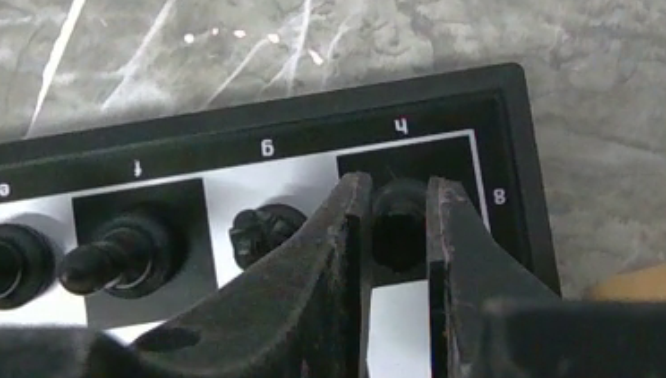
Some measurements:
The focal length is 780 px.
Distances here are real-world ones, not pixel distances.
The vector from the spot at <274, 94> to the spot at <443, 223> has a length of 9.9 centimeters.
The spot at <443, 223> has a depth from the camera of 11.2 centimeters.
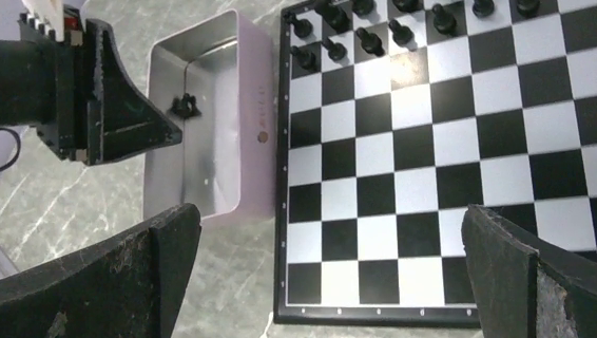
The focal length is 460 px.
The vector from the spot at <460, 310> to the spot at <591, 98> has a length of 16.0 centimeters.
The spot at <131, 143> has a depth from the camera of 37.0 centimeters.
